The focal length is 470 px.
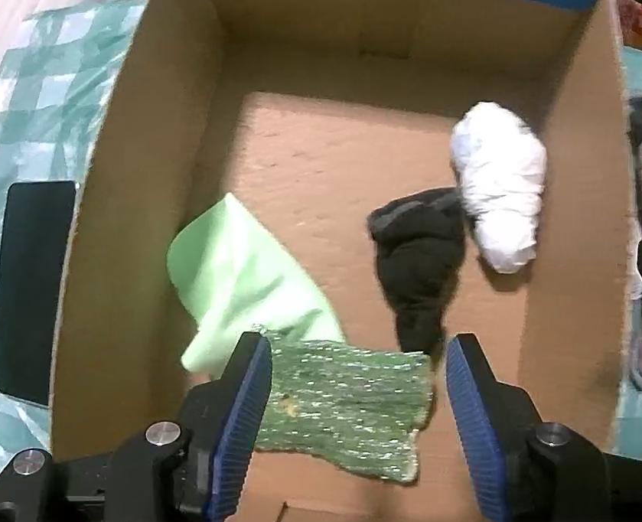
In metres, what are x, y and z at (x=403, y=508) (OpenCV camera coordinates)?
(0.048, 0.153, 0.258)

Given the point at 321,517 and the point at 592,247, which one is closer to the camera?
the point at 592,247

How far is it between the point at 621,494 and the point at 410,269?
0.600ft

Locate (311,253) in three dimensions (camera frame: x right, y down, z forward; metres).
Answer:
(-0.006, -0.004, 0.281)

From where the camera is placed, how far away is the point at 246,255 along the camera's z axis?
25.8 centimetres

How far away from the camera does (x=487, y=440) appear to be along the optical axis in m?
0.082

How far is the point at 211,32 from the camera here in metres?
0.268

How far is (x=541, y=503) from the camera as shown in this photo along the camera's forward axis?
66mm

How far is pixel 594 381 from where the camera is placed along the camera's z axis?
0.170 m

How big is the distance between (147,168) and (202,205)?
60mm

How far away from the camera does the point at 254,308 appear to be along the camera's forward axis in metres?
0.253

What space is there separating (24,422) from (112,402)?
0.437 feet

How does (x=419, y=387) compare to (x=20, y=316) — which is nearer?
(x=419, y=387)

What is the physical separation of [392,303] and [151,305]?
0.140 metres

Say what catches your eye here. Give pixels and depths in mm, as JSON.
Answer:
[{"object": "black sock", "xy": [420, 265], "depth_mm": 240}, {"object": "black phone", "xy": [32, 288], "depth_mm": 290}, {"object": "pale green cloth", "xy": [242, 273], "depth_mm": 252}, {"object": "open cardboard box", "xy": [112, 197], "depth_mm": 206}]

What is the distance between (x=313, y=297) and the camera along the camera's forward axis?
264 mm

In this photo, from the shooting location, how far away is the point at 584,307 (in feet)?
0.623

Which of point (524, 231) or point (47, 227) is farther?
point (47, 227)
